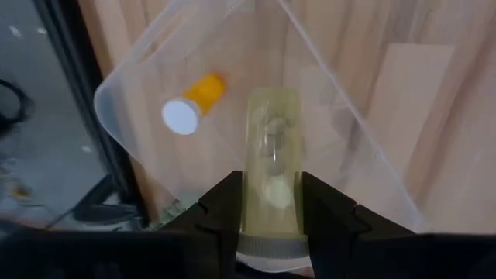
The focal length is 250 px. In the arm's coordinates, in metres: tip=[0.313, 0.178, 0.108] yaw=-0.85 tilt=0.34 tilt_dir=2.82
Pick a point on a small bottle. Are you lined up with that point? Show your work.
Small bottle: at (184, 109)
Spot straight below the gripper: (272, 185)
Offset right in the image ≈ -0.069 m
Offset up in the image ≈ 0.008 m
Image right, in the arm's axes = (cos(yaw), sin(yaw)) = (cos(-0.85), sin(-0.85)) = (0.660, -0.751)
Image up, in the arm's axes = (-sin(yaw), cos(yaw)) = (0.751, 0.660)
Move = offset right × image right + offset up × image up = -0.069 × (0.660, -0.751) + 0.008 × (0.751, 0.660) = (-0.040, 0.057) m
Goal = tip + move = (0.313, 0.178) + (-0.040, 0.057) = (0.273, 0.235) m
Distance to move = √((-0.040)² + 0.057²) = 0.070 m
Lined up (within 0.02 m)? 0.070 ≥ 0.02, so no
